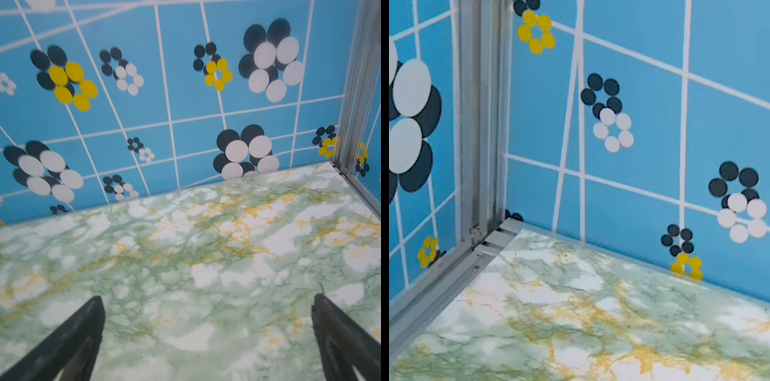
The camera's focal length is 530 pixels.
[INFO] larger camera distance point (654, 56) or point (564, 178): point (564, 178)
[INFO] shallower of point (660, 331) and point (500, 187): point (660, 331)
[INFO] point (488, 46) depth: 55.9 cm
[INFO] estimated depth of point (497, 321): 49.5 cm
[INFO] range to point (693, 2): 49.6 cm
